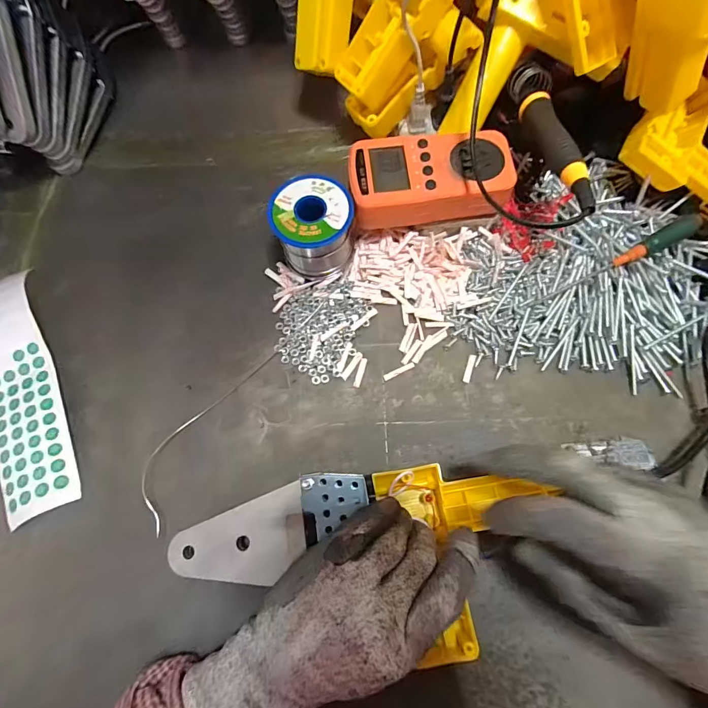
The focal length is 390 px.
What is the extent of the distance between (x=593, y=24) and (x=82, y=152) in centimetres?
46.4

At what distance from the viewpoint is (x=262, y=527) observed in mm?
258

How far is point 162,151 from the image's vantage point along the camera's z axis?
1.321 feet

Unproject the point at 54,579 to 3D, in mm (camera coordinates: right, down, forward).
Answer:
(-216, 162, 277)

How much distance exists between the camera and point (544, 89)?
0.324 metres

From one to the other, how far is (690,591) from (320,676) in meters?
0.178

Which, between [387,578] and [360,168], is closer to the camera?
[387,578]

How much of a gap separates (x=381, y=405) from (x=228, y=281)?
17.3cm

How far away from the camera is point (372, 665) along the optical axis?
0.632ft

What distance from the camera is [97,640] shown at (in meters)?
0.262

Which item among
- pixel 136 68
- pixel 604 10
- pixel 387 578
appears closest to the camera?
pixel 387 578

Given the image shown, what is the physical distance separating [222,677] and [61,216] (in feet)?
1.344

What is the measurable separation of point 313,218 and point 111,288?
0.194 metres

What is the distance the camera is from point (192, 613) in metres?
0.264

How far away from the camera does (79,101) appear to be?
1.244 ft

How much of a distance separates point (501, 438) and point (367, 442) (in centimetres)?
10.5

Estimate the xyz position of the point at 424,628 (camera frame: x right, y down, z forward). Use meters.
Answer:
(0.035, 0.136, 0.191)

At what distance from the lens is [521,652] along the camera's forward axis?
25.4cm

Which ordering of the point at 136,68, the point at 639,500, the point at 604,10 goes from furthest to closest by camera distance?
1. the point at 136,68
2. the point at 604,10
3. the point at 639,500

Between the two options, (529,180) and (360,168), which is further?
(529,180)

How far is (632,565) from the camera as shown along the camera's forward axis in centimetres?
16.6

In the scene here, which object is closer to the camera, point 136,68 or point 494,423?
point 494,423

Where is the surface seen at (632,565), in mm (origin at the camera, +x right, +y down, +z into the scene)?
(120, 91, 166)
